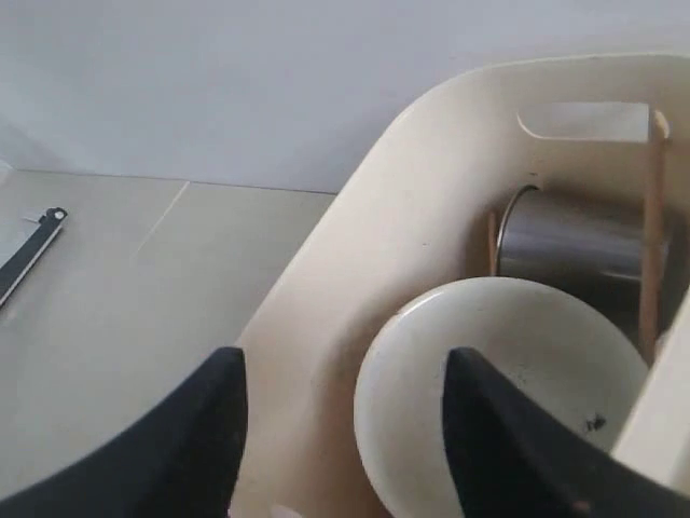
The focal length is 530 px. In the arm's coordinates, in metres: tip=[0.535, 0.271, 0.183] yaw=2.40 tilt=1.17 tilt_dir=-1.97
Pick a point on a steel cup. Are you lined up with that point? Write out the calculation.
Steel cup: at (571, 244)
Spot straight below the gripper: below the picture
Gap right in the picture ~ 0.031 m
Gap up in the picture ~ 0.130 m
Picture right, in the arm's axes = (cos(yaw), sin(yaw)) = (cos(2.40), sin(2.40)) = (-0.737, 0.675)
Picture up, in the arm's axes = (-sin(yaw), cos(yaw)) = (-0.675, -0.737)
Move = gap right * picture right + gap up * picture up = 0.031 * (-0.737, 0.675) + 0.130 * (-0.675, -0.737) = (-0.111, -0.075) m
New position = tip + move = (0.535, 0.271) + (-0.111, -0.075) = (0.424, 0.196) m
Distance to move = sqrt((-0.111)**2 + (-0.075)**2) = 0.134 m
Lined up (within 0.02 m)? 0.134 >= 0.02, so no
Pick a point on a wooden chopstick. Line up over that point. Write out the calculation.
Wooden chopstick: at (649, 216)
Spot straight below the gripper: below the picture
Gap right in the picture ~ 0.069 m
Gap up in the picture ~ 0.131 m
Picture right, in the arm's axes = (cos(yaw), sin(yaw)) = (cos(2.40), sin(2.40)) = (-0.737, 0.675)
Picture up, in the arm's axes = (-sin(yaw), cos(yaw)) = (-0.675, -0.737)
Move = gap right * picture right + gap up * picture up = 0.069 * (-0.737, 0.675) + 0.131 * (-0.675, -0.737) = (-0.139, -0.050) m
New position = tip + move = (0.535, 0.271) + (-0.139, -0.050) = (0.396, 0.221) m
Distance to move = sqrt((-0.139)**2 + (-0.050)**2) = 0.148 m
Lined up already (within 0.02 m)? 0.148 >= 0.02, so no
